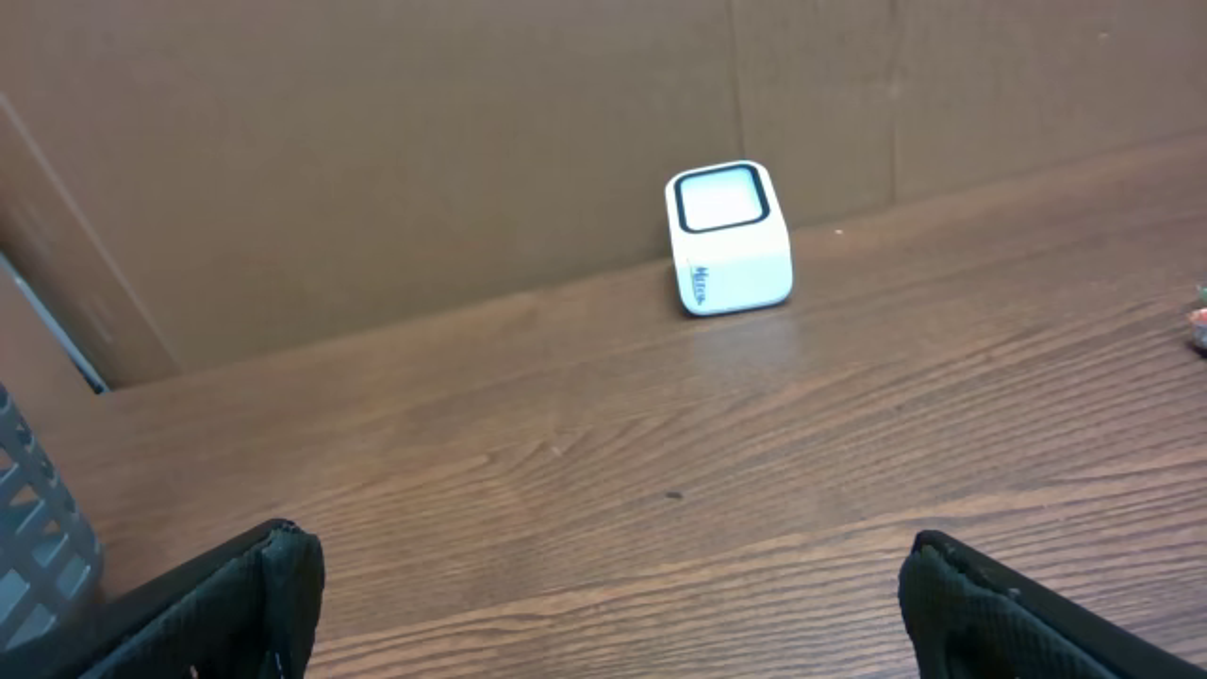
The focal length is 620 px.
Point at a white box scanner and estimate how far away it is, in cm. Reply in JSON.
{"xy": [730, 248], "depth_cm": 47.4}
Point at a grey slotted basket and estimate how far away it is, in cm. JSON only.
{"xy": [48, 538], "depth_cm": 30.2}
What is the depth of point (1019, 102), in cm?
57.1
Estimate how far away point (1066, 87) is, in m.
0.567
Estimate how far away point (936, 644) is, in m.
0.086
